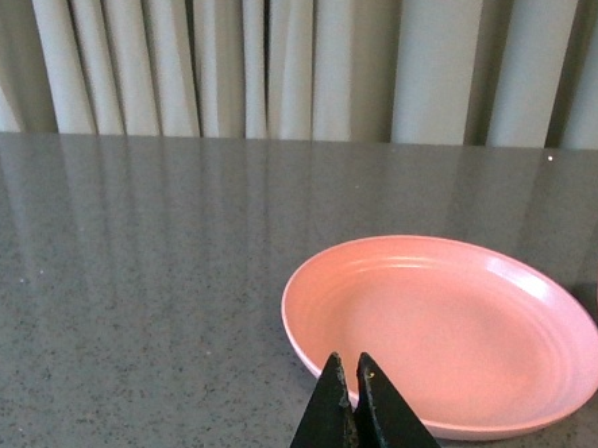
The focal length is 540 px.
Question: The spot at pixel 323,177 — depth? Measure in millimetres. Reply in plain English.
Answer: 616 mm from the camera.

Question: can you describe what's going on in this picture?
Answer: a shallow pink dish sits on a dark grey speckled surface, over toward the right. the tips of a black gripper poke up from the bottom edge, just in front of the dish. pale curtains hang in the background.

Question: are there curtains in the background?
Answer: yes, there are pale curtains hanging behind the surface.

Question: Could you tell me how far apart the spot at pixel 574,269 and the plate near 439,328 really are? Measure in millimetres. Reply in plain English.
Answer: roughly 163 mm

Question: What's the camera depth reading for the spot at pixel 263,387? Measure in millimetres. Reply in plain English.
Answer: 310 mm or so.

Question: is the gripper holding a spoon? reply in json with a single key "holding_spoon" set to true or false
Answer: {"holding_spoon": false}

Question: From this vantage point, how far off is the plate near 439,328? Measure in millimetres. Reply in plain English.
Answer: Maybe 362 mm.

